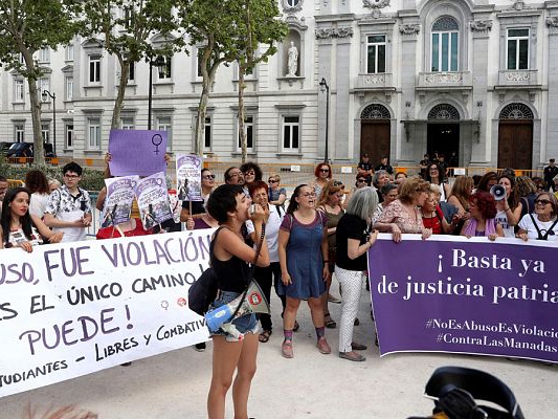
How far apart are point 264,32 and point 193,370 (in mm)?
18774

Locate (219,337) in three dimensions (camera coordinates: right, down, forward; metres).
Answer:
(-0.39, 0.85, 3.97)

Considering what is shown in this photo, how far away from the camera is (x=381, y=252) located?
20.0 ft

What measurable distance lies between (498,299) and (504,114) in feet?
94.9

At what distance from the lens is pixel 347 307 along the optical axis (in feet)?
20.0

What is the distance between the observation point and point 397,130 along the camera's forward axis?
111 feet

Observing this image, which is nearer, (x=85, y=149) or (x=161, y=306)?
(x=161, y=306)

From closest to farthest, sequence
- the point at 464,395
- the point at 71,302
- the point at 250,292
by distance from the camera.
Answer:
1. the point at 464,395
2. the point at 250,292
3. the point at 71,302

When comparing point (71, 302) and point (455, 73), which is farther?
point (455, 73)

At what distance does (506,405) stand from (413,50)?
3364cm

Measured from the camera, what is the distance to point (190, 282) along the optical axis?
578cm

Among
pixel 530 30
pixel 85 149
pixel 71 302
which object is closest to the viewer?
pixel 71 302

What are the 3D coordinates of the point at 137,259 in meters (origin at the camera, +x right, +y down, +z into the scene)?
(-1.29, 0.45, 5.50)

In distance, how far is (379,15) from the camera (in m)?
33.9

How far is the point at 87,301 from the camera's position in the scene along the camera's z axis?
199 inches

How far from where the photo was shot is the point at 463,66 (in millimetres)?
32686

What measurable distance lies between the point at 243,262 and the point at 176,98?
37.6 metres

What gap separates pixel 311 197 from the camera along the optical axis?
237 inches

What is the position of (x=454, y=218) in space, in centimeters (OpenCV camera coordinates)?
(217, 11, 741)

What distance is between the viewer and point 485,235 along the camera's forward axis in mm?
6273

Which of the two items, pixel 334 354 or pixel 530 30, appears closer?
pixel 334 354

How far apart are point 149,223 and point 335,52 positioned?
3033cm

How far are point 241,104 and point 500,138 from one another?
16.6 metres
